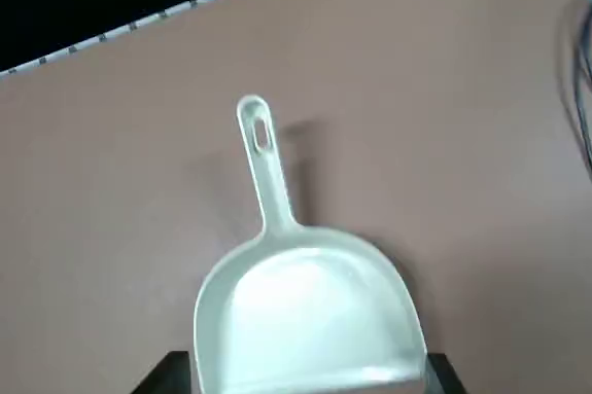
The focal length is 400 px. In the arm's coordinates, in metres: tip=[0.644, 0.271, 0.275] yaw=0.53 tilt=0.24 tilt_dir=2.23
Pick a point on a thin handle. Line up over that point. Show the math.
Thin handle: at (252, 110)
Where the gripper would land: (335, 303)
Gap right in the image ≈ -0.072 m
Gap up in the image ≈ 0.180 m
Image right, in the arm's axes = (cos(yaw), sin(yaw)) = (cos(0.53), sin(0.53)) = (0.863, 0.506)
Image up, in the arm's axes = (-sin(yaw), cos(yaw)) = (-0.506, 0.863)
Move = gap right × image right + gap up × image up = -0.072 × (0.863, 0.506) + 0.180 × (-0.506, 0.863) = (-0.153, 0.119) m
Target = tip + move = (0.644, 0.271) + (-0.153, 0.119) = (0.491, 0.390) m
Length of the move = √((-0.153)² + 0.119²) = 0.194 m
Lined up to begin with (within 0.02 m)? 0.194 ≥ 0.02, so no
